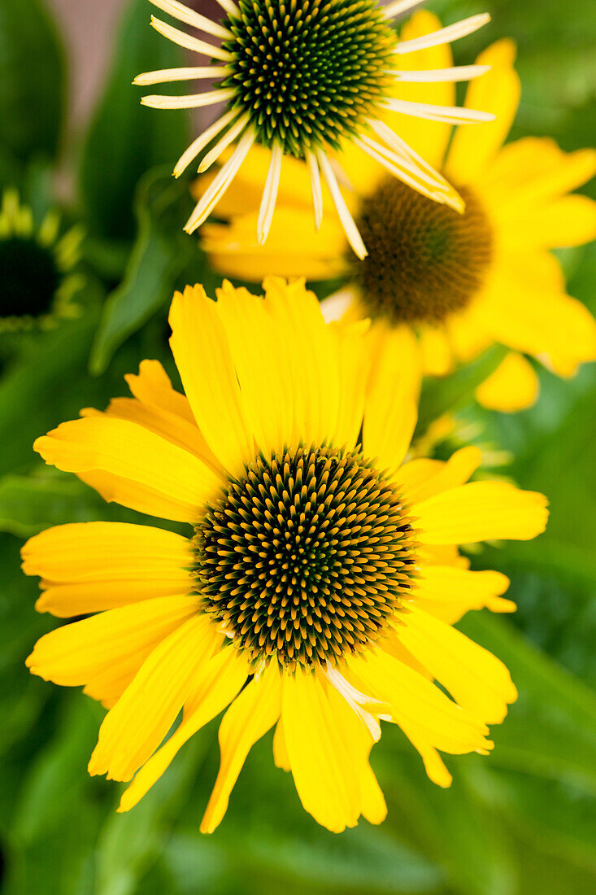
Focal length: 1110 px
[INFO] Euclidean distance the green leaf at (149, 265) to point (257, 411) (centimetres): 3.3
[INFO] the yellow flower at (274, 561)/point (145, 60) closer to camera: yellow flower at (274, 561)
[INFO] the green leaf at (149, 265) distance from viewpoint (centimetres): 18.6
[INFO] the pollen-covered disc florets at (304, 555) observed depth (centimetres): 17.8
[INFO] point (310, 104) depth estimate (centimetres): 17.0
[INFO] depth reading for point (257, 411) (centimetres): 17.5
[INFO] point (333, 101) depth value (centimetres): 17.3
